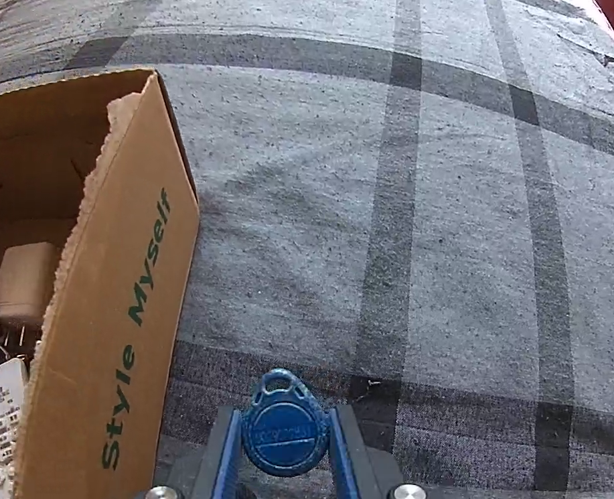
Operator: Looking at this photo, what's the depth of the small blue key fob at (284, 432) (cm)? Digits only.
Robot: 10.9
Operator: Quick one: the open cardboard box at (132, 317) or the bed at (427, 183), which is farther out from the camera?
Robot: bed
Operator: Can you tell if pixel (523, 138) is more than 70 cm away from the camera? Reply YES or NO.
Robot: NO.
Operator: Is the separation between pixel (299, 58) and the camera under 22 cm? Reply YES or NO.
Robot: NO.
Operator: I want to know how far pixel (266, 177) is from the camera. In cm, please. Digits only.
Robot: 27.4
Operator: How far away from the viewer does pixel (529, 205) sit (cm)? Digits only.
Robot: 27.7
Operator: Give the depth of pixel (380, 37) relative to the camera. In cm, please. Digits only.
Robot: 37.1
Operator: Can you tell if pixel (321, 213) is more than 10 cm away from the camera? Reply YES or NO.
Robot: YES.
